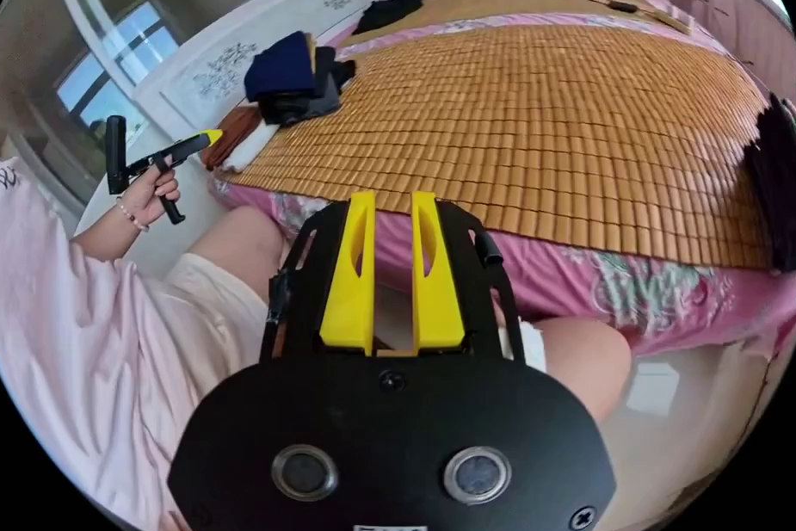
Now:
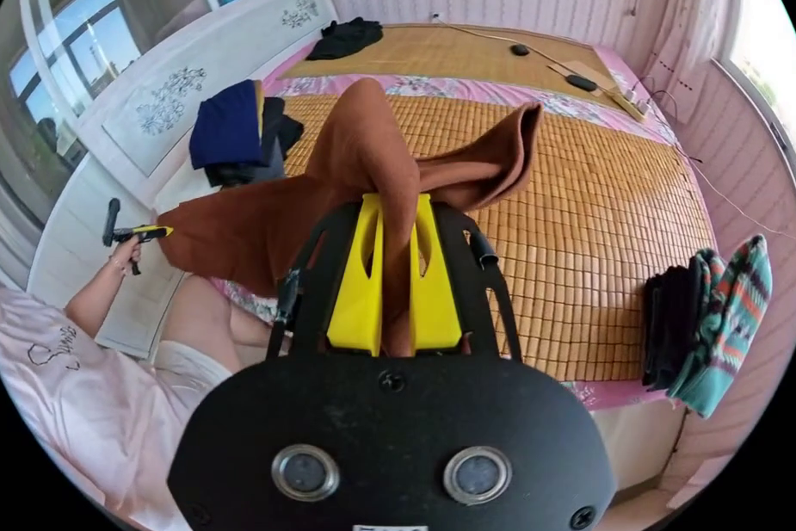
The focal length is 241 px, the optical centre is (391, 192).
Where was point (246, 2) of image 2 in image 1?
out of view
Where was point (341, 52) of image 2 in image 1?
[385, 21]
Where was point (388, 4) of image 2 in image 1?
out of view
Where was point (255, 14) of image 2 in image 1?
[292, 0]
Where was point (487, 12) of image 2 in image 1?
out of view
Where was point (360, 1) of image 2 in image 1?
out of view
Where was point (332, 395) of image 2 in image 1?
on the gripper
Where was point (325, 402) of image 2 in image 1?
on the gripper
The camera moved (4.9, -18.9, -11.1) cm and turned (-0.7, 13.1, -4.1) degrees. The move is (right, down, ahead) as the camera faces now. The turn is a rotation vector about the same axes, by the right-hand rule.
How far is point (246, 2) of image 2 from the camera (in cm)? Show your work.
In image 1: out of view, so can't triangulate
Depth ≈ 103.9 cm
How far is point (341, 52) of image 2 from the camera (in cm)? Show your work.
In image 1: (385, 21)
Lens distortion: too large to triangulate
Depth ≈ 138.4 cm
